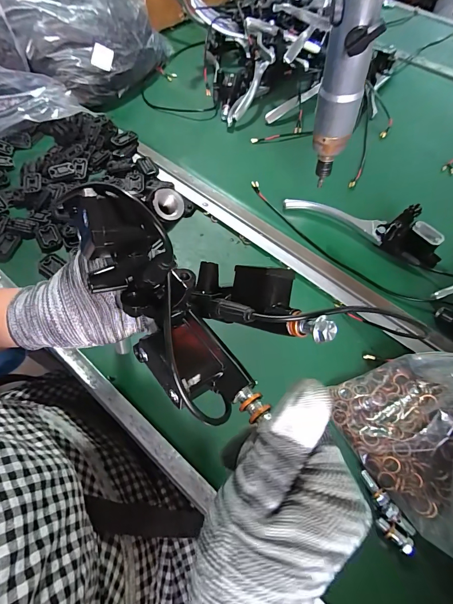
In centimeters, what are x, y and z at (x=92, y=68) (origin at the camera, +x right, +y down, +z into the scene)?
(-22.6, -39.4, 54.2)

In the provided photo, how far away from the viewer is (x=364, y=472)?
29.6cm

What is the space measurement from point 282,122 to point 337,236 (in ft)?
0.866

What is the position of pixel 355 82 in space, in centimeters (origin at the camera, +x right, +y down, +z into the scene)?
(11.6, -19.8, 28.9)

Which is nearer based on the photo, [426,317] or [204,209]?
[426,317]

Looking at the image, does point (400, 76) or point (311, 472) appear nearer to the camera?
point (311, 472)

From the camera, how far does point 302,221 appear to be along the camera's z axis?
468mm

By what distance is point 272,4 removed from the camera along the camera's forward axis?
0.608 meters

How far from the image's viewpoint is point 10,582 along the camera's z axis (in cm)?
15.3

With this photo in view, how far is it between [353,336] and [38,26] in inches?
26.72

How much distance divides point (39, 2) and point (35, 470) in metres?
0.682

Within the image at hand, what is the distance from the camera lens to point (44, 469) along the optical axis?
0.208m

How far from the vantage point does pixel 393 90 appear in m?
0.648

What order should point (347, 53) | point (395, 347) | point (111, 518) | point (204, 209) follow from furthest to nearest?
point (204, 209) > point (395, 347) > point (111, 518) > point (347, 53)

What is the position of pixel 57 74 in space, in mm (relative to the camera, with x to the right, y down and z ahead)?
(-280, -378, 532)

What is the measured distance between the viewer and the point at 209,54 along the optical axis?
679mm

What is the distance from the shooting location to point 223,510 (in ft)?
0.476

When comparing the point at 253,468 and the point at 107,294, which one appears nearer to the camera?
the point at 253,468

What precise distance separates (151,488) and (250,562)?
272mm

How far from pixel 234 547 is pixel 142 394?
0.227 m

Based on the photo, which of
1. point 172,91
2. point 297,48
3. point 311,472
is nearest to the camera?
point 311,472

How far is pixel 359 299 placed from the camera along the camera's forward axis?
1.298 ft

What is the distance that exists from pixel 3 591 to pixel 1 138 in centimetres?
58.5
